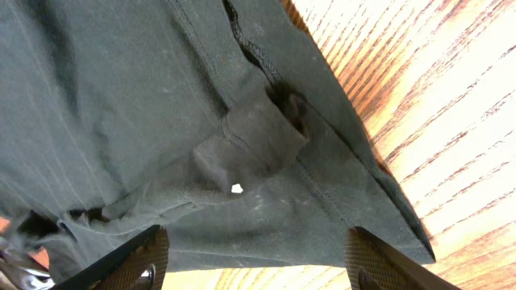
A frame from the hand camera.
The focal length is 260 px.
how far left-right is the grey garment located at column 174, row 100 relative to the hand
46 mm left
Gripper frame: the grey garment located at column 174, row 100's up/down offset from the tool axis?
33 mm up
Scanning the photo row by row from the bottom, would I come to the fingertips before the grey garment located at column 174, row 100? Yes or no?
yes
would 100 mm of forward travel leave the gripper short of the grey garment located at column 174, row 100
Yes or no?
no
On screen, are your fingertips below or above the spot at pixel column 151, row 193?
below
